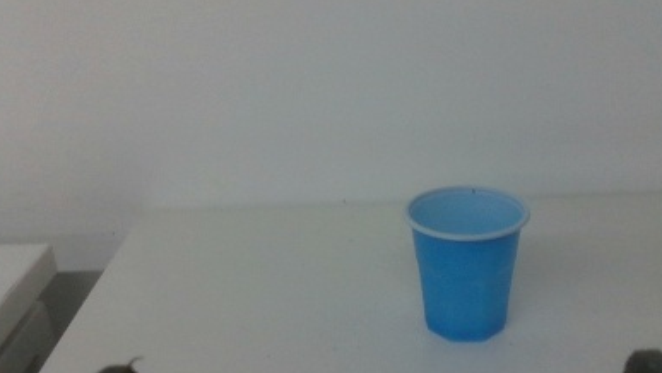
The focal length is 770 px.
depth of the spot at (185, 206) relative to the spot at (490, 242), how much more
25.3cm.
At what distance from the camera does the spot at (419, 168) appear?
63.3cm.
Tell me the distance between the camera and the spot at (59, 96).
62.8cm.
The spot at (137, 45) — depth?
60.6cm.
